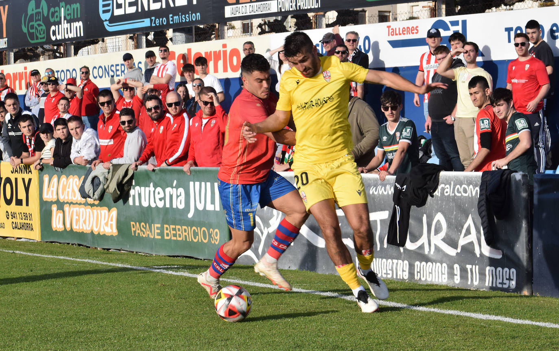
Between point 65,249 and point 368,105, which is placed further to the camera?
point 65,249

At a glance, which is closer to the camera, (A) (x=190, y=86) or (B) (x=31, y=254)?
(B) (x=31, y=254)

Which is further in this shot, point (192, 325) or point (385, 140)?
point (385, 140)

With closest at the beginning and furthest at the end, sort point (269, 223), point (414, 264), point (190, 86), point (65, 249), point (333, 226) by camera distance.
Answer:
point (333, 226) < point (414, 264) < point (269, 223) < point (65, 249) < point (190, 86)

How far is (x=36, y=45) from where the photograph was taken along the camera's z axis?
2169 cm

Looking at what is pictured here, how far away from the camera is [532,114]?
35.1 feet

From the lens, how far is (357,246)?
6465 mm

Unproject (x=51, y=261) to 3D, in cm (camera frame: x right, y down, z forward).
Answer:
(-327, 123, 1038)

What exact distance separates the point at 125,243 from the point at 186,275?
10.4 feet

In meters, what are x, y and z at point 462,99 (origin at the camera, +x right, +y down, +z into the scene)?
(2.71, -1.12, 10.69)

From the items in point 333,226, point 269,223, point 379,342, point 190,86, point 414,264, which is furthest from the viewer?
point 190,86

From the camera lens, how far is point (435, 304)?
6641mm

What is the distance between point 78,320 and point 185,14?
449 inches

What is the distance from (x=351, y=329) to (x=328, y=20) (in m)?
9.84

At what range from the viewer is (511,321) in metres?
5.91

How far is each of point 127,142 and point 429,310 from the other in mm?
6700

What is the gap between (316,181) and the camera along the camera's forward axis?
20.9ft

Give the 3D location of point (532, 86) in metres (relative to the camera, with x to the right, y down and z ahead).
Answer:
(3.74, -1.31, 10.68)

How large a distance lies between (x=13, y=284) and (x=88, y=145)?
14.1 ft

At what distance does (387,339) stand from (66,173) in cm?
866

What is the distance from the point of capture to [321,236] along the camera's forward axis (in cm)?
906

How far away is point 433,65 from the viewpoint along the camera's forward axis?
38.6 feet

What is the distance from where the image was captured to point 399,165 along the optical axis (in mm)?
9234
